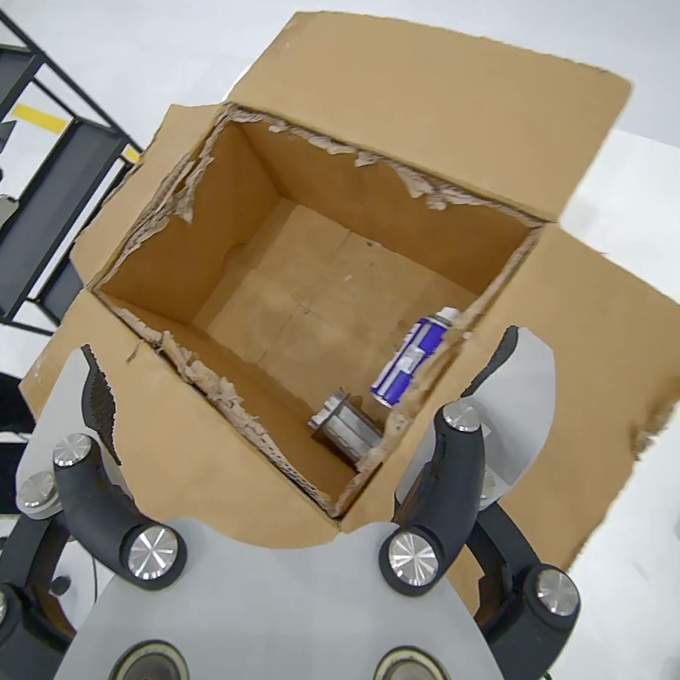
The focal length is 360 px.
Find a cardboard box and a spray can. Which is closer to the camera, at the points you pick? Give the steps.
Cardboard box: at (384, 173), depth ~ 28.8 cm
Spray can: at (423, 339), depth ~ 33.0 cm
Depths: 28.8 < 33.0
Answer: cardboard box
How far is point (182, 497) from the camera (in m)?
0.26
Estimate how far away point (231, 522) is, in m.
0.24
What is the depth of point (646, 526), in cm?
27.6
